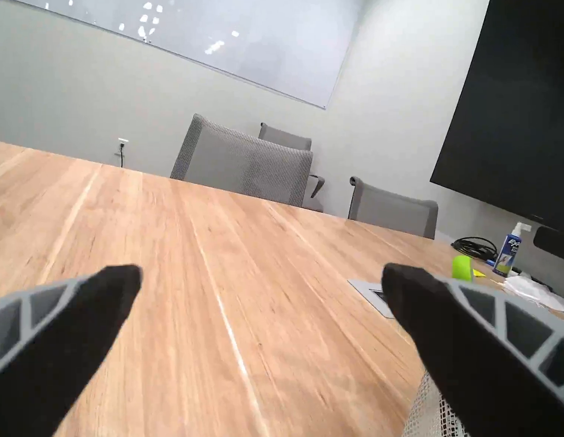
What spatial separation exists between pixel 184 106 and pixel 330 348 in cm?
238.7

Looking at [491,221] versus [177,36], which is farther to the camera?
[177,36]

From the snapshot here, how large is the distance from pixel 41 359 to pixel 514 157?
1557mm

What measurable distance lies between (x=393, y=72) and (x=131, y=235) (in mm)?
2150

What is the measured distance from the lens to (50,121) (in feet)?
7.289

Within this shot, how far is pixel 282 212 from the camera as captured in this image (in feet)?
3.300

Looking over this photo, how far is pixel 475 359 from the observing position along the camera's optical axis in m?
0.073

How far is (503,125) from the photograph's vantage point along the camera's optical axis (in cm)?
135.2

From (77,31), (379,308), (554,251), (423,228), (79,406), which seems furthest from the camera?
(77,31)

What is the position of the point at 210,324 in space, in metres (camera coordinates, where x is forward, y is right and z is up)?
(0.395, -0.076, -0.116)

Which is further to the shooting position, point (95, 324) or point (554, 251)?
point (554, 251)

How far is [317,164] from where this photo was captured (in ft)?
9.403

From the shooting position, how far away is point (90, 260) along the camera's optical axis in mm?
425

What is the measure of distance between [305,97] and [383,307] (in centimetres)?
243.2

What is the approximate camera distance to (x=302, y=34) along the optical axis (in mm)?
2604

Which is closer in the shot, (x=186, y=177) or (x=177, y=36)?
(x=186, y=177)

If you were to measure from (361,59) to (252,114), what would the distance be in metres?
0.912

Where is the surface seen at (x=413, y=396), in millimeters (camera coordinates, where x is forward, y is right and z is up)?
(393, 142, -193)

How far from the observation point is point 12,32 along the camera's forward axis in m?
1.959

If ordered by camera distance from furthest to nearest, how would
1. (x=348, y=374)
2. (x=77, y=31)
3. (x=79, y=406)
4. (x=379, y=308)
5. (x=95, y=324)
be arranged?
(x=77, y=31) > (x=379, y=308) > (x=348, y=374) > (x=79, y=406) > (x=95, y=324)

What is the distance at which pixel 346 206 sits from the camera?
2423 mm

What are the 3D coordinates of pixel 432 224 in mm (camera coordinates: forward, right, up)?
(1470, 610, -33)

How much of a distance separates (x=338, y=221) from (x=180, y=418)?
94.9cm
